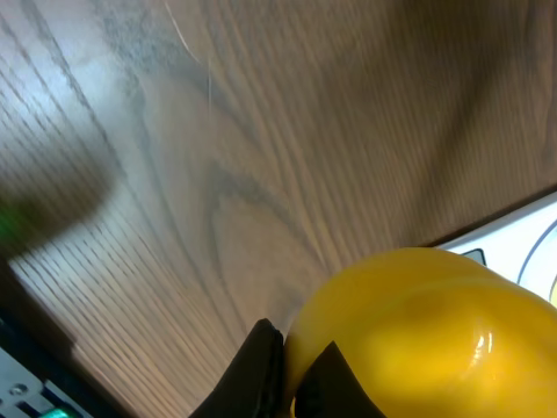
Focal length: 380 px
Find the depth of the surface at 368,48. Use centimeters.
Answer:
~22.1 centimeters
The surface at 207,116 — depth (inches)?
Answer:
~8.9 inches
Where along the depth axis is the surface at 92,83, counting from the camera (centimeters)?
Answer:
~21.0 centimeters
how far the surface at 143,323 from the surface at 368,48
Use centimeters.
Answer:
~24.3 centimeters
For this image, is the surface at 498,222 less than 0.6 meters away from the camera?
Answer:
yes
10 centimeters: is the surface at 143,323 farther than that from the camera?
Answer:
yes
